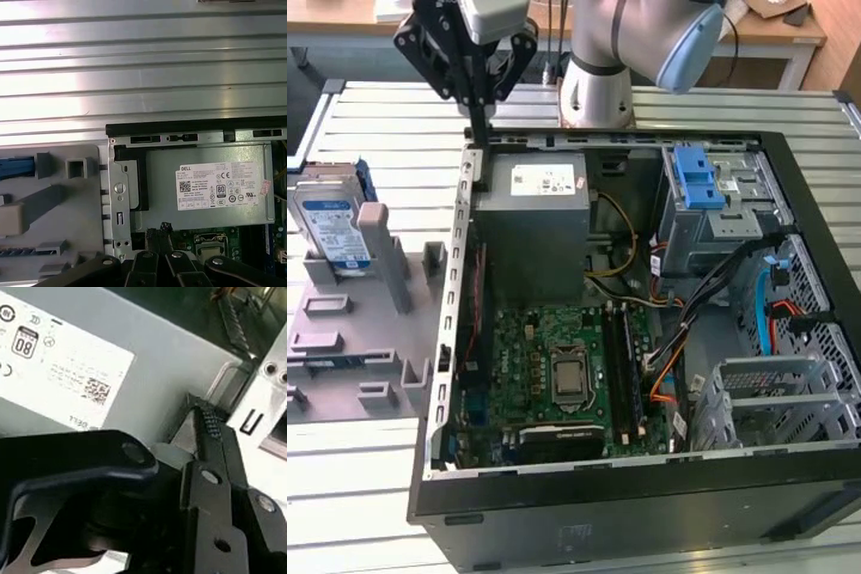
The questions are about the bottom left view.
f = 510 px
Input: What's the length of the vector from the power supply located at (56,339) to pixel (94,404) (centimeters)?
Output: 3.1 centimeters
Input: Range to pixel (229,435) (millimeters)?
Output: 155 millimeters
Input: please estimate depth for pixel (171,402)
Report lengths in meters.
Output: 0.216 meters
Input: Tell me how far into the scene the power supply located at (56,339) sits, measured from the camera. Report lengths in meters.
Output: 0.209 meters
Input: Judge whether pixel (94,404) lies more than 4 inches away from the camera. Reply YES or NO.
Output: YES
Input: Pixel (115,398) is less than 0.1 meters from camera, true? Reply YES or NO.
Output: NO
